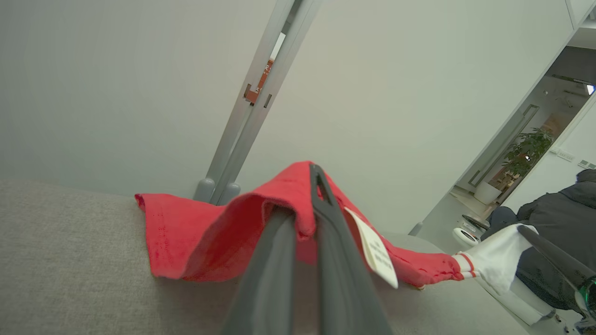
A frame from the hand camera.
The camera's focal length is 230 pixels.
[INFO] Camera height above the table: 192 mm
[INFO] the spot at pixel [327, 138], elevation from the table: 117 mm
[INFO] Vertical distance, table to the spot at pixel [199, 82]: 118 mm
